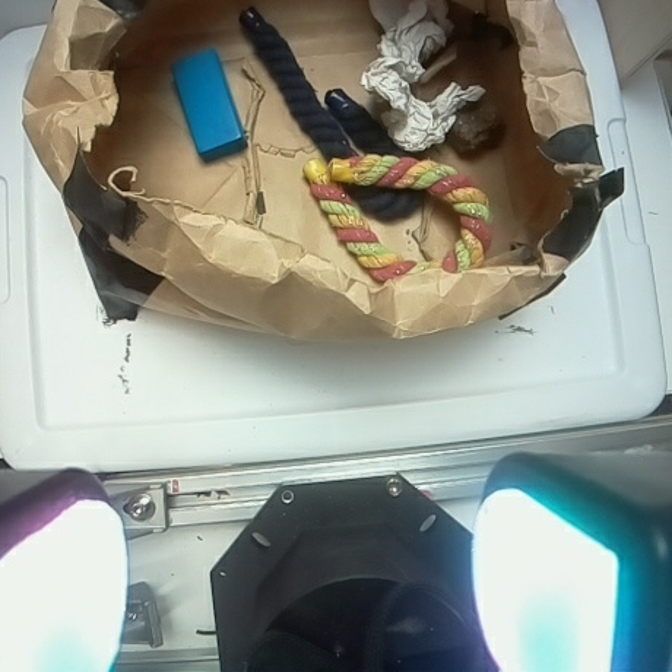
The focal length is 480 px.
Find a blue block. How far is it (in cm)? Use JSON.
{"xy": [209, 102], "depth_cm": 29.3}
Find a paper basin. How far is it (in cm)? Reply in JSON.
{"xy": [266, 270], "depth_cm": 19.5}
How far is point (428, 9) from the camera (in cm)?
26.4
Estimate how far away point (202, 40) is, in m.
0.303
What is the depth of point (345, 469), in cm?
30.0
